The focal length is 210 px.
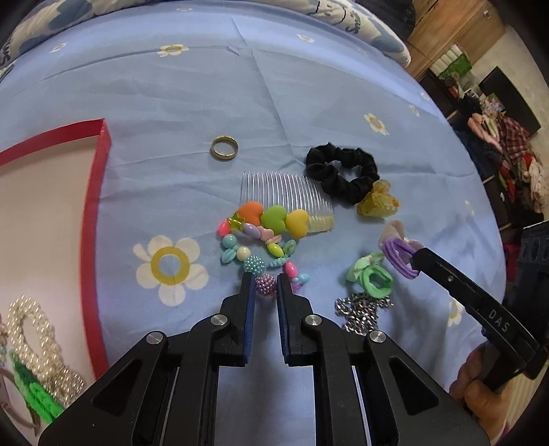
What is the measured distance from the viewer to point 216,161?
0.164 m

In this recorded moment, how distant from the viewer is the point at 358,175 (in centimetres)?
20.6

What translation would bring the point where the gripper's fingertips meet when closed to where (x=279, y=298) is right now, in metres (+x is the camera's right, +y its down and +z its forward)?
(0.007, 0.001, -0.030)

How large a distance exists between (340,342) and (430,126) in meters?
0.660

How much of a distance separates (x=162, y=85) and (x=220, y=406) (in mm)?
294

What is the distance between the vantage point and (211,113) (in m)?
0.181

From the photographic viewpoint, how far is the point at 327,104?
24.7 centimetres

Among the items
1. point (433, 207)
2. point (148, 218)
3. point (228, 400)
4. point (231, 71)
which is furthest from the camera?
point (433, 207)

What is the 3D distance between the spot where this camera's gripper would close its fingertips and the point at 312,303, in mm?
43

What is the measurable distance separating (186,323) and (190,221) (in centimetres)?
6.8

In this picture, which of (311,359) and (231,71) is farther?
(231,71)

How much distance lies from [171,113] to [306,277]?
188 mm

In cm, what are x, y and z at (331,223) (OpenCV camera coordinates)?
(5.7, -0.2, 17.4)

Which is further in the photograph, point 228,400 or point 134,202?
point 134,202

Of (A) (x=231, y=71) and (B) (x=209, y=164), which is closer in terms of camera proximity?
(B) (x=209, y=164)

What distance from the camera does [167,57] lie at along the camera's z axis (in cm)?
19.6

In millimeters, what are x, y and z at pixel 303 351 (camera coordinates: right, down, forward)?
(14, 46, 67)

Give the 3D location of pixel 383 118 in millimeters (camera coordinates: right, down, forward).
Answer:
(212, -192, 300)

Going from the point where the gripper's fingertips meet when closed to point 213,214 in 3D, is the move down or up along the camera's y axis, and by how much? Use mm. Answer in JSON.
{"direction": "up", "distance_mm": 43}

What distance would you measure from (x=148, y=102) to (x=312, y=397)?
29.7 centimetres

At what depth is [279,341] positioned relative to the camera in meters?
0.126

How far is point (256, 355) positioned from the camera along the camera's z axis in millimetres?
118

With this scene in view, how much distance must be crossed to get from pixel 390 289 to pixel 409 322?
0.056m

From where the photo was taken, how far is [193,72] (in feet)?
0.644

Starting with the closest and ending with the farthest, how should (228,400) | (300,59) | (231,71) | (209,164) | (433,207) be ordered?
1. (228,400)
2. (209,164)
3. (231,71)
4. (433,207)
5. (300,59)

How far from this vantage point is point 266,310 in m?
0.132

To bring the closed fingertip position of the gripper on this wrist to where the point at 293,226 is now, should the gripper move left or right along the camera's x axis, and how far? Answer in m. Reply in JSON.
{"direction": "right", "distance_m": 0.020}
